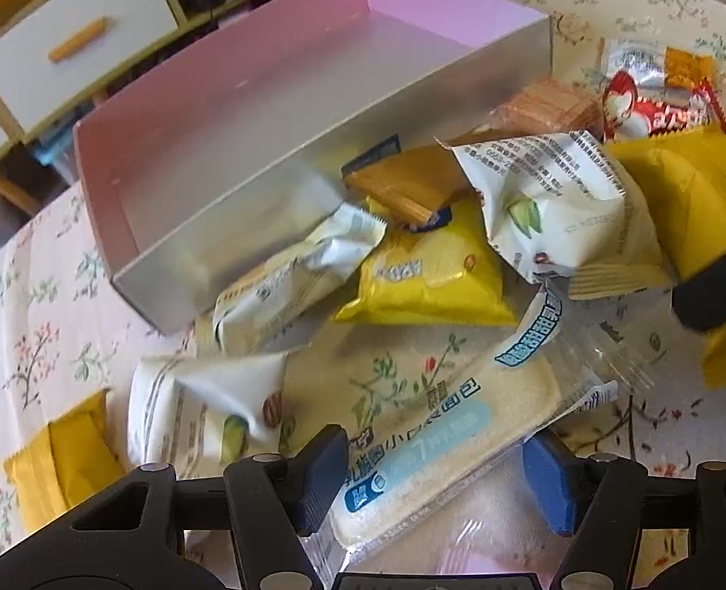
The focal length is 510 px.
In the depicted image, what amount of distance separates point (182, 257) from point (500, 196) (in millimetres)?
130

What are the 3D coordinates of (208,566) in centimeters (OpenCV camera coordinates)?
(-6.0, 9.8, 16.5)

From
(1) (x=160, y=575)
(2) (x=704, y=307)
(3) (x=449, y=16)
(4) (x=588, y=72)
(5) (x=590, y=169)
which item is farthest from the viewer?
(3) (x=449, y=16)

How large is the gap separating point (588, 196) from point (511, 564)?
0.119 m

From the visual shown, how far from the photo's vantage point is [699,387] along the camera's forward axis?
0.491 feet

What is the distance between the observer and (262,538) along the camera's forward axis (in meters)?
0.073

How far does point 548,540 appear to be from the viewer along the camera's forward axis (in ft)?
0.455

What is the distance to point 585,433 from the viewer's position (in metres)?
0.153

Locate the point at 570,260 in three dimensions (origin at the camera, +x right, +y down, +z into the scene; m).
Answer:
(0.061, -0.011, 0.144)

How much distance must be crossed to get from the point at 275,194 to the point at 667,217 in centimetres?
15.8

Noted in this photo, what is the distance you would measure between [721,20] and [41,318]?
20.46 inches

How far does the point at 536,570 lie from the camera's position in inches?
5.31

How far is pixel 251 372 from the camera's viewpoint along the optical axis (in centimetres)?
15.3

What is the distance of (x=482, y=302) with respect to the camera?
17.2 cm

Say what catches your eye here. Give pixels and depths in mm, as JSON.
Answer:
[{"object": "blue label", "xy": [437, 442], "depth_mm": 146}, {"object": "pink-lined box", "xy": [299, 63], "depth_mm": 349}]

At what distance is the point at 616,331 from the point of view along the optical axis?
0.171 meters

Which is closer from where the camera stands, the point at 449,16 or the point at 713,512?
the point at 713,512

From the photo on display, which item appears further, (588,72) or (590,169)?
(588,72)
